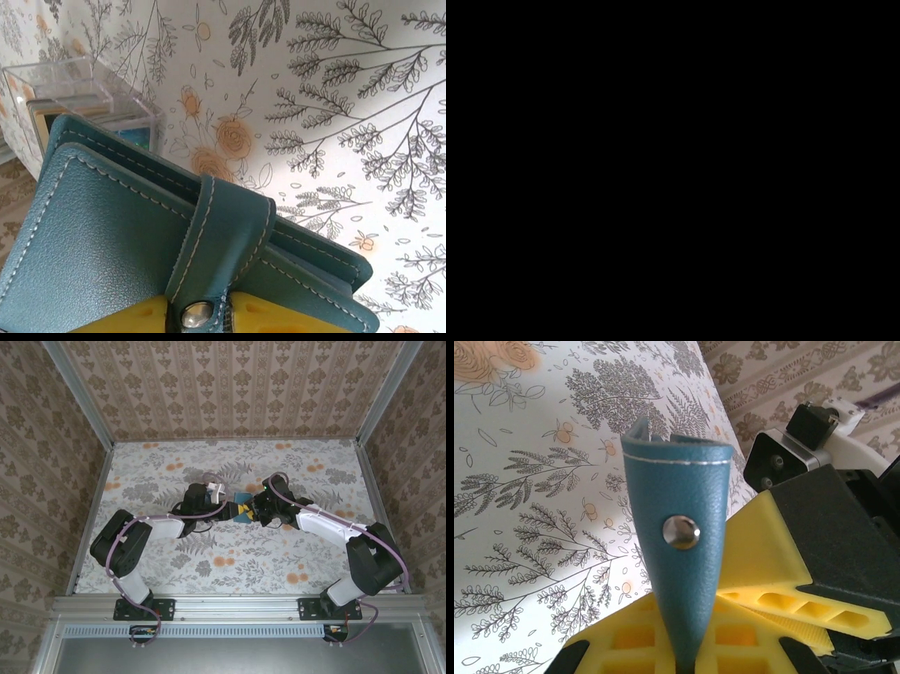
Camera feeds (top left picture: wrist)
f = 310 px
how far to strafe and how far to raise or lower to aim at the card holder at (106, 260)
I'd say 1.0 in to the left and 0.7 in up.

